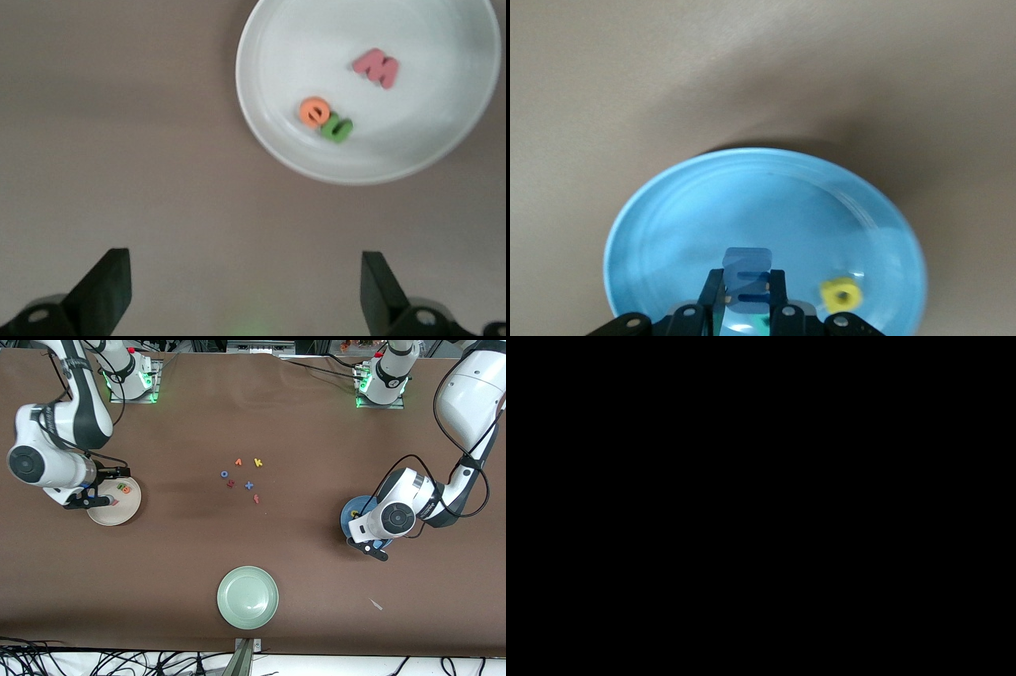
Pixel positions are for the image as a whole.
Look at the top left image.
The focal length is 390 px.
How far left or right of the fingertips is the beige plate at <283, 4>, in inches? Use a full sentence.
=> Seen from the wrist camera, the beige plate at <283, 4> is offset from the fingertips by 0.7 inches to the right.
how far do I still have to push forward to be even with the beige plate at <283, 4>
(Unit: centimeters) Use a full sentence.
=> To be level with the beige plate at <283, 4>, the gripper must still advance 14.1 centimeters.
